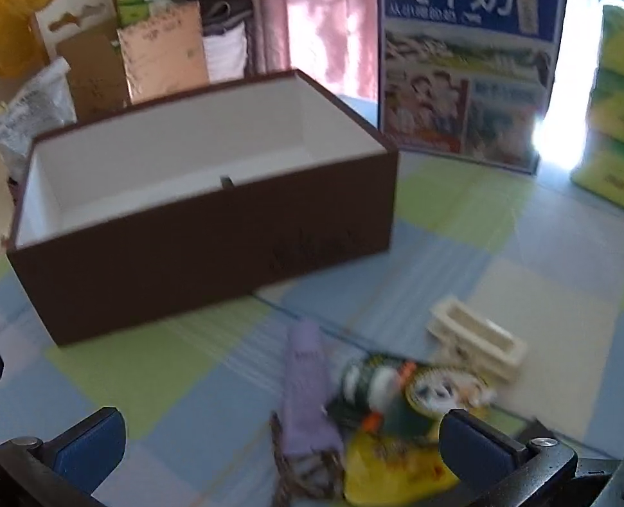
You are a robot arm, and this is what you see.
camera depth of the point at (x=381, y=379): 0.31 meters
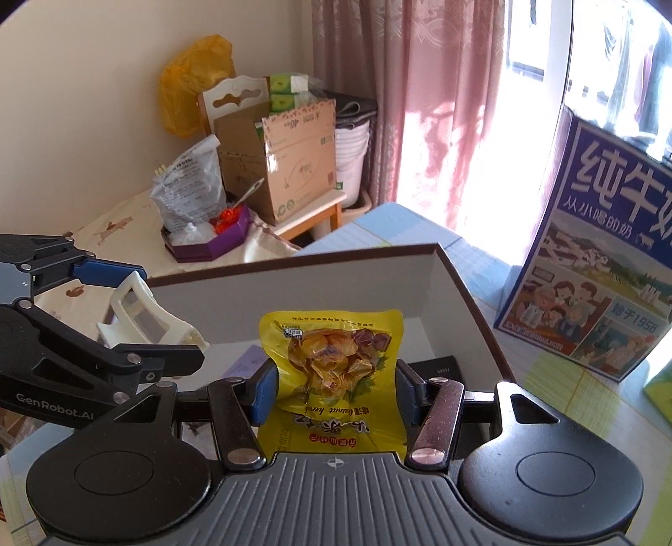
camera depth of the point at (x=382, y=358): 0.14 meters
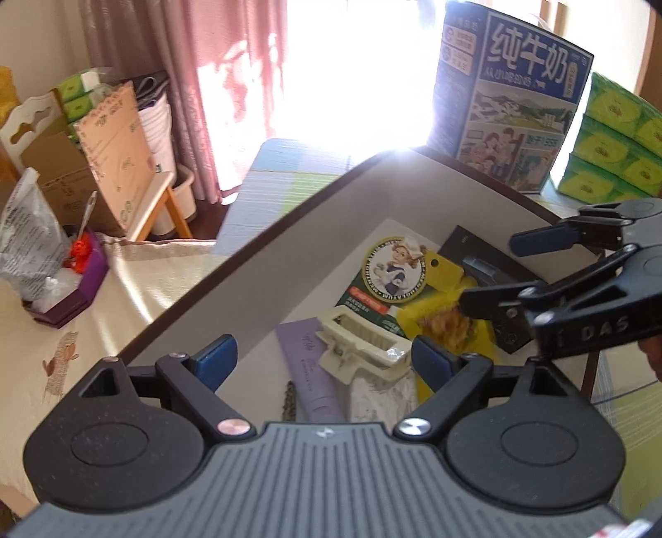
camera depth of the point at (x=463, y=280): 0.27 meters
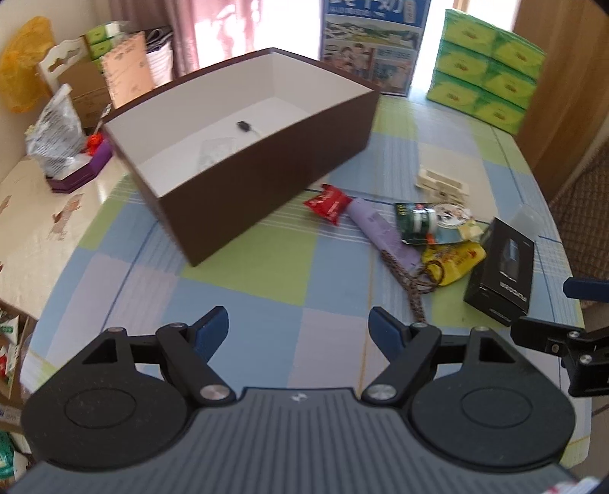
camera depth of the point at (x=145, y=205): 0.37 meters
